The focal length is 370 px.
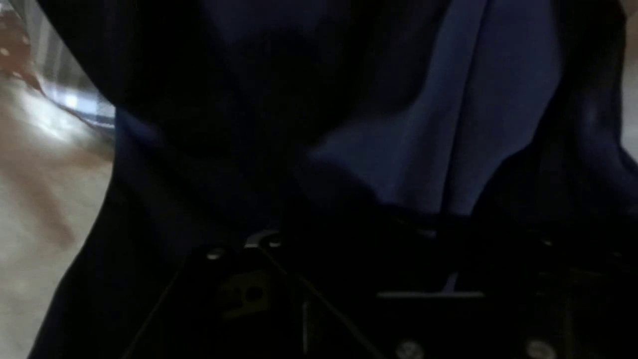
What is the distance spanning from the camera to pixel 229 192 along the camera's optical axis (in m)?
0.16

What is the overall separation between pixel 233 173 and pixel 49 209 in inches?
3.97

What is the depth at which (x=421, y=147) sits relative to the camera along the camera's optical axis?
15.3 cm

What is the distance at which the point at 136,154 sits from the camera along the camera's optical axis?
16.5cm

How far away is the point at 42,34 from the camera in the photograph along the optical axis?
0.537 ft

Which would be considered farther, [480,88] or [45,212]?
[45,212]

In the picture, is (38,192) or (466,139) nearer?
(466,139)

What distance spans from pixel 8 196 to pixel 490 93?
22.3cm

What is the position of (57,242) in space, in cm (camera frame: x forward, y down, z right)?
(18.3, 3.1, -13.2)

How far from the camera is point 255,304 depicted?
113 mm

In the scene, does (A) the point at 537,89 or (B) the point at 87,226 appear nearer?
(A) the point at 537,89

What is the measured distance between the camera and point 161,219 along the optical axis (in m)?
0.16

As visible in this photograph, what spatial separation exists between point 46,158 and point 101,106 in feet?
0.18

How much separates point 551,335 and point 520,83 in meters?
0.11

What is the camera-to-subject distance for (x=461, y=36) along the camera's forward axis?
14.6cm

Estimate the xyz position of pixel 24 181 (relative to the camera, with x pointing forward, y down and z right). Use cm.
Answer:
(17.9, 0.1, -14.6)

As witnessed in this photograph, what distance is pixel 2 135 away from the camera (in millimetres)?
180

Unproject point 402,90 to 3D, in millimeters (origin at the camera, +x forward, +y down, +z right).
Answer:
(151, -37, 34)

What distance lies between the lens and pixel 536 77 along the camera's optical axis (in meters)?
0.15

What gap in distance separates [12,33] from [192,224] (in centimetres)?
14.8
